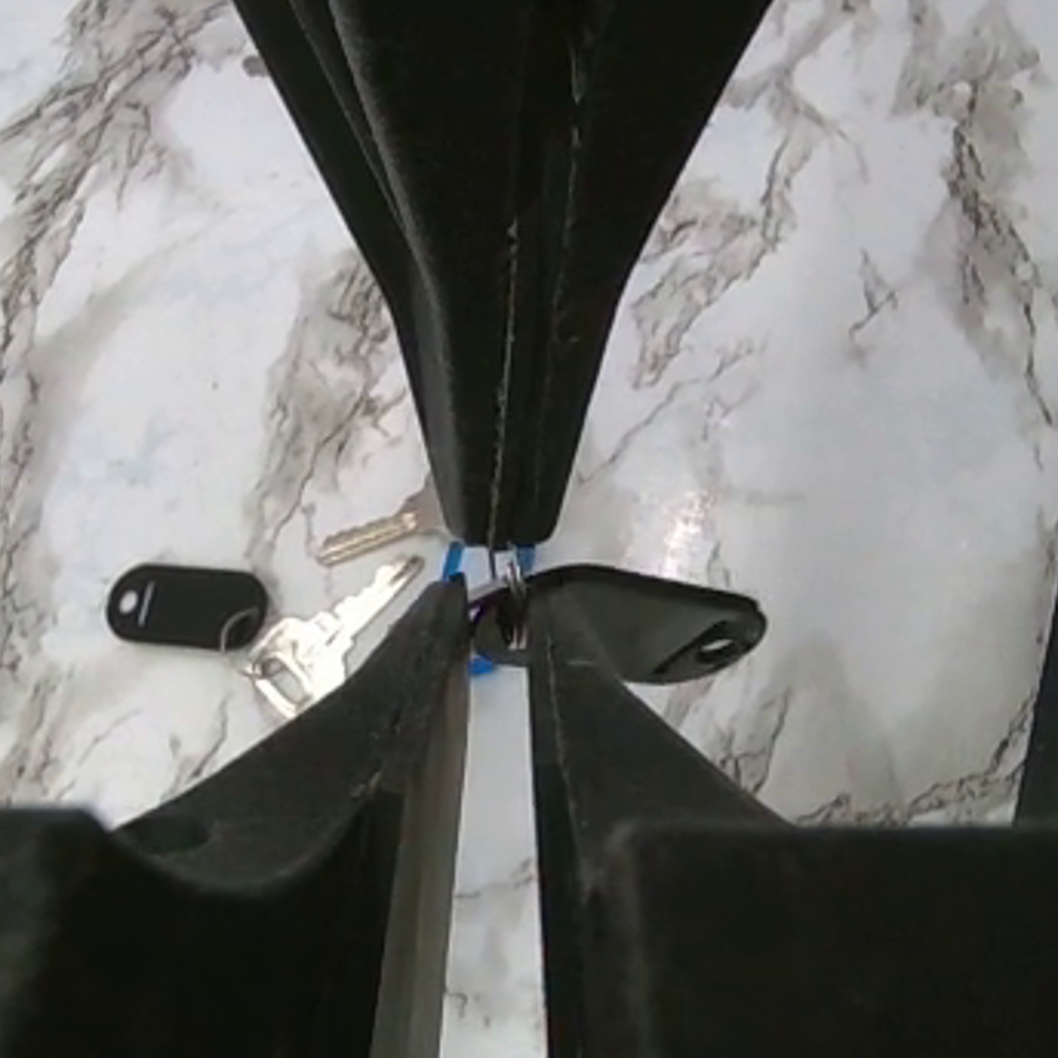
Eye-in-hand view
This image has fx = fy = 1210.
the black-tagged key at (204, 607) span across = 0.8 inches
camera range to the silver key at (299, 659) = 12.2 inches
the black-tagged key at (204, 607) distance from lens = 12.5 inches
